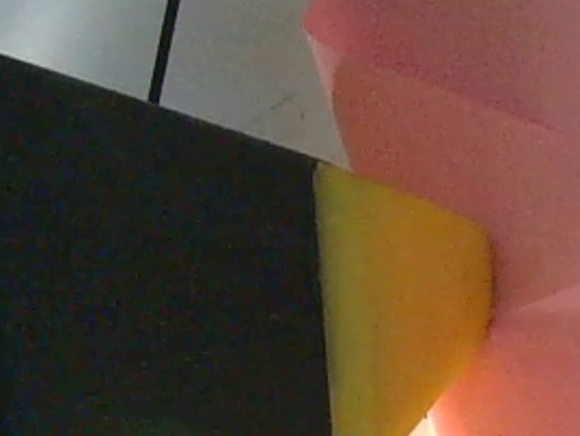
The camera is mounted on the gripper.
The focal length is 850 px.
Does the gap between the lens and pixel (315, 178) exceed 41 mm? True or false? True.
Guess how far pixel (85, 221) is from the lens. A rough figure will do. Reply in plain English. Close to 82 mm.
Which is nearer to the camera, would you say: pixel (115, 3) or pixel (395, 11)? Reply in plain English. Looks like pixel (395, 11).
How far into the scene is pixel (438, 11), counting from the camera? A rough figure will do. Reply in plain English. Roughly 127 mm.
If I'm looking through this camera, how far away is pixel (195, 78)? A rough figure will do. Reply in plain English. 166 mm from the camera.
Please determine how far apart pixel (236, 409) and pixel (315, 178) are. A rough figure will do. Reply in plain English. Close to 25 mm.
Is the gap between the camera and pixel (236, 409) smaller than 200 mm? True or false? True.
